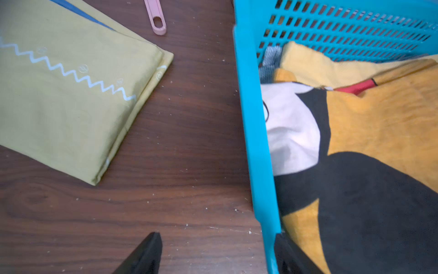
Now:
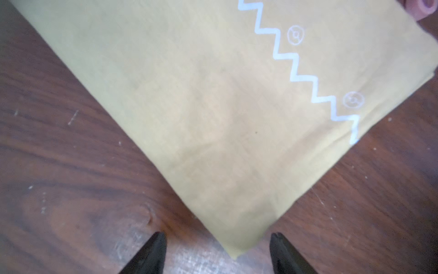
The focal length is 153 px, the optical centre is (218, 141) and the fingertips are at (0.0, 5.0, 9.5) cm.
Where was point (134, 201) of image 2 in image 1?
[25, 182]
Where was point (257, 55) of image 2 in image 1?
[68, 84]
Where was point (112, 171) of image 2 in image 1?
[7, 171]
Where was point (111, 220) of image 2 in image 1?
[14, 198]
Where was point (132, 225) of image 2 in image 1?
[28, 195]
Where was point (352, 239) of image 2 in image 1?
[177, 149]
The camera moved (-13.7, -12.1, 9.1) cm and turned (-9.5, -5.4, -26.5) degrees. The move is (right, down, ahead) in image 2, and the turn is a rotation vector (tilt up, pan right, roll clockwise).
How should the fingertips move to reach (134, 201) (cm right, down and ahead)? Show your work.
Match in image 1: (25, 182)
Lens distortion: small
With the camera's turn undone = (25, 182) rotated by (9.5, 5.4, 26.5) degrees = (63, 75)
Shift in y = 75 − 201 = -126 px
Pixels from centre = 75 − 141 = -66 px
Depth = (focal length × move down − pixels from centre × move ahead) / shift = (153 × (-12.1) − (-66) × 9.1) / (-126) = (-1851.3 − (-600.6)) / (-126) = -1250.7 / (-126) = 9.9 cm
Right of the camera ≈ -5.5 cm
Down from the camera ≈ 3.6 cm
From the fingertips = (right, down, depth) − fingertips = (-5.5, 3.6, 9.9) − (0.0, 5.0, 9.5) = (-5.5, -1.4, 0.4) cm
Between the fingers? no
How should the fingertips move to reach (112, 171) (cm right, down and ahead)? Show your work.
Match in image 1: (7, 171)
Lens distortion: small
With the camera's turn undone = (7, 171) rotated by (9.5, 5.4, 26.5) degrees = (52, 59)
Shift in y = 59 − 171 = -112 px
Pixels from centre = 59 − 141 = -82 px
Depth = (focal length × move down − pixels from centre × move ahead) / shift = (153 × (-12.1) − (-82) × 9.1) / (-112) = (-1851.3 − (-746.2)) / (-112) = -1105.1 / (-112) = 9.9 cm
Right of the camera = (x − centre x) × depth / focal length = (112 − 218) × 9.9 / 153 = -6.9 cm
Down from the camera = (y − centre y) × depth / focal length = (171 − 141) × 9.9 / 153 = 1.9 cm
From the fingertips = (right, down, depth) − fingertips = (-6.9, 1.9, 9.9) − (0.0, 5.0, 9.5) = (-6.9, -3.1, 0.4) cm
Between the fingers? no
